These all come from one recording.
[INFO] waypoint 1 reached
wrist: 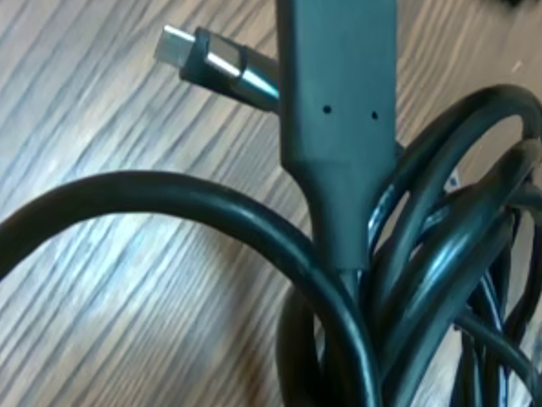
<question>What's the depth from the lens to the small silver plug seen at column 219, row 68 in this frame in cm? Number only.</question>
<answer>12.5</answer>
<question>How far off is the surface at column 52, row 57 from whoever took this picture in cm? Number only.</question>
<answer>22.8</answer>
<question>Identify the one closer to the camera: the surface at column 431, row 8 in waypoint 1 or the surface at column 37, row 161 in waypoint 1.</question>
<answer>surface at column 37, row 161 in waypoint 1</answer>
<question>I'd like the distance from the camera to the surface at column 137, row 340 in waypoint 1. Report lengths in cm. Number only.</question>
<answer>21.2</answer>
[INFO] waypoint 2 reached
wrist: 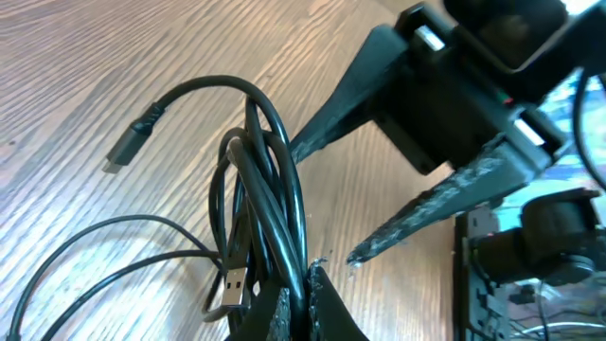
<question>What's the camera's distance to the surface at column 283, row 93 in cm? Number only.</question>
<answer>42.7</answer>
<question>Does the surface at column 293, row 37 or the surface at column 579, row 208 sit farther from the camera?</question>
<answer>surface at column 293, row 37</answer>
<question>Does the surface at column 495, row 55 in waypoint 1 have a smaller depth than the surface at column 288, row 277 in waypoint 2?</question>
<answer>Nope.</answer>
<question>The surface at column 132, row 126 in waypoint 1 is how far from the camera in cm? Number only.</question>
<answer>22.7</answer>
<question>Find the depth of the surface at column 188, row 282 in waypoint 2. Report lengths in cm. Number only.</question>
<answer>26.2</answer>
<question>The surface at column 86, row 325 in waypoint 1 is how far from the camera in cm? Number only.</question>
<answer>21.0</answer>
